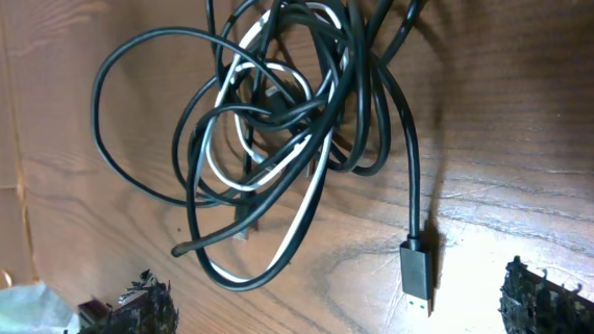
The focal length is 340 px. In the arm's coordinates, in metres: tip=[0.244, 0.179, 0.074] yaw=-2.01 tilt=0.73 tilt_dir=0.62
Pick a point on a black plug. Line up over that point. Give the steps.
Black plug: pixel (416, 273)
Where the gripper would land: (441, 243)
Offset right in the picture ≈ -0.010 m
Offset up in the picture ≈ -0.016 m
Picture right, in the arm's axes = (cos(yaw), sin(yaw)) = (cos(-2.01), sin(-2.01)) = (-0.425, -0.905)
Picture up, in the arm's axes = (-sin(yaw), cos(yaw)) = (0.905, -0.425)
Move = offset right * picture right + offset up * picture up = -0.010 * (-0.425, -0.905) + (-0.016) * (0.905, -0.425) = (-0.010, 0.016) m
New position = tip + move = (0.244, 0.179) + (-0.010, 0.016) = (0.234, 0.195) m
Length of the move = sqrt((-0.010)^2 + 0.016^2) = 0.019 m
Lined up to begin with (within 0.02 m)? 0.019 < 0.02, so yes
